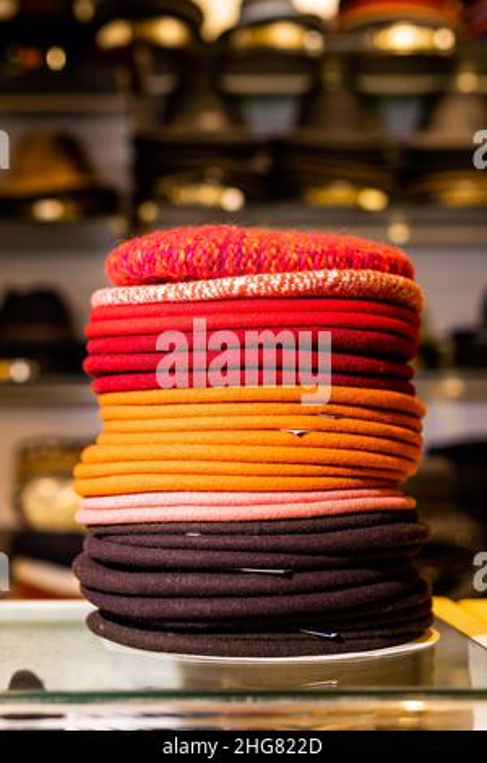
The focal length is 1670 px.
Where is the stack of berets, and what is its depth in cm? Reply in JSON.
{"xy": [254, 453], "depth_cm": 132.8}
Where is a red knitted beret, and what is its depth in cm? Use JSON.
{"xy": [244, 255], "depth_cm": 133.7}
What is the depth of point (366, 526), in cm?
136.7
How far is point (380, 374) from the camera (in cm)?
139.4
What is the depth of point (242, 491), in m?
1.33
